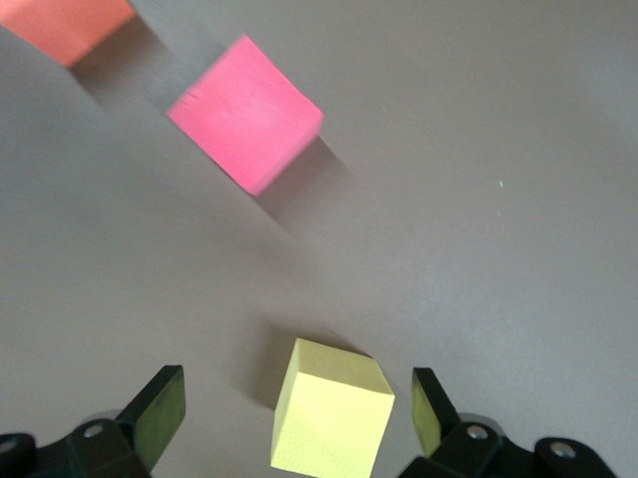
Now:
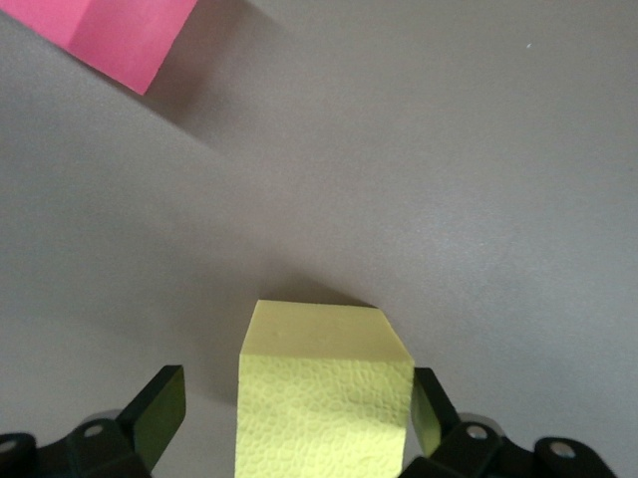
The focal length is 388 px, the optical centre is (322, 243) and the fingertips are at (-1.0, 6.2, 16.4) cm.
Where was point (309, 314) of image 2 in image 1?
[331, 355]
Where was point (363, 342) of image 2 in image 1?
[365, 378]
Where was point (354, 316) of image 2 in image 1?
[358, 360]
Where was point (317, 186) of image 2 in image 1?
[351, 273]
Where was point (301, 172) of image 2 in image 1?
[343, 263]
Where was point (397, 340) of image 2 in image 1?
[384, 380]
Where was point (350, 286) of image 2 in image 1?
[358, 340]
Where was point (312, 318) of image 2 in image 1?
[334, 357]
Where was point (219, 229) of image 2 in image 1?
[284, 287]
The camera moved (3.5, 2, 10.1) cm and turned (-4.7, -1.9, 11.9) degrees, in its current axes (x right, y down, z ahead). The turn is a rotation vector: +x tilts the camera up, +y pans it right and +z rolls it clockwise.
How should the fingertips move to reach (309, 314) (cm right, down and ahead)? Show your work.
Match in image 1: (331, 355)
Lens distortion: small
With the camera's turn undone = (331, 355) rotated by (4.7, 1.9, -11.9) degrees = (363, 316)
Shift in x = 363 - 309 = 54 px
Pixels from centre = 363 - 322 = 41 px
Depth = (focal length × move right - pixels from centre × move ahead) / shift = (388 × 3.5 - 41 × 10.1) / 54 = (1358 - 414.1) / 54 = 943.9 / 54 = 17.5 cm
Right of the camera = (x - centre x) × depth / focal length = (309 - 322) × 17.5 / 388 = -0.6 cm
Down from the camera = (y - centre y) × depth / focal length = (314 - 243) × 17.5 / 388 = 3.2 cm
Offset = (right, down, depth) - fingertips = (-0.6, 3.2, 17.5) - (-1.0, 6.2, 16.4) = (0.4, -3.0, 1.1) cm
Would the fingertips close on that exact spot? no
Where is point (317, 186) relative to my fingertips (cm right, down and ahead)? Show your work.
Match in image 1: (351, 273)
Lens distortion: small
With the camera's turn undone = (351, 273) rotated by (4.7, 1.9, -11.9) degrees = (366, 233)
Shift in x = 366 - 317 = 49 px
Pixels from centre = 366 - 322 = 44 px
Depth = (focal length × move right - pixels from centre × move ahead) / shift = (388 × 3.5 - 44 × 10.1) / 49 = (1358 - 444.4) / 49 = 913.6 / 49 = 18.6 cm
Right of the camera = (x - centre x) × depth / focal length = (317 - 322) × 18.6 / 388 = -0.2 cm
Down from the camera = (y - centre y) × depth / focal length = (186 - 243) × 18.6 / 388 = -2.7 cm
Offset = (right, down, depth) - fingertips = (-0.2, -2.7, 18.6) - (-1.0, 6.2, 16.4) = (0.8, -8.9, 2.2) cm
Would the fingertips close on that exact spot? no
